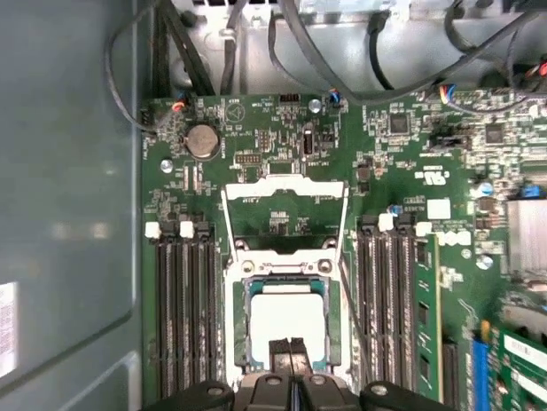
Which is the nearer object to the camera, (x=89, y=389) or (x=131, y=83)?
(x=89, y=389)

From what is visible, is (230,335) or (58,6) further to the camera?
(230,335)

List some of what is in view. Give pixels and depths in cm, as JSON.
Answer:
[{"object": "motherboard socket", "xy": [236, 323], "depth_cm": 21.5}, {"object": "cpu", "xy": [285, 320], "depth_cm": 20.7}]

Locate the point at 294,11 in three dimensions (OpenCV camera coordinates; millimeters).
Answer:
(9, -85, 154)

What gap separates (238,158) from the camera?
0.221m

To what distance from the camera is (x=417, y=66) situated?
0.771ft

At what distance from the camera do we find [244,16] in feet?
0.778

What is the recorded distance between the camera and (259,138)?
0.222 metres

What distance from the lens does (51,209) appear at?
138 mm

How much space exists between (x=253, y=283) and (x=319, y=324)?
0.045 m

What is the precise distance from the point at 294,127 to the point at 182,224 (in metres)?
0.091

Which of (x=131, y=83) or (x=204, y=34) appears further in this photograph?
(x=204, y=34)

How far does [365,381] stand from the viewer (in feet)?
0.692

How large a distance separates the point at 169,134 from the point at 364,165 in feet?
0.407

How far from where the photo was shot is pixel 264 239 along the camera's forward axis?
8.61 inches

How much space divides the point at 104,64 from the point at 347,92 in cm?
13.0

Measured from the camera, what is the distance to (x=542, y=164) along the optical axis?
8.50 inches

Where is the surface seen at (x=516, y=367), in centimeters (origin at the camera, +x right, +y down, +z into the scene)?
(12.2, 8.1, 17.6)
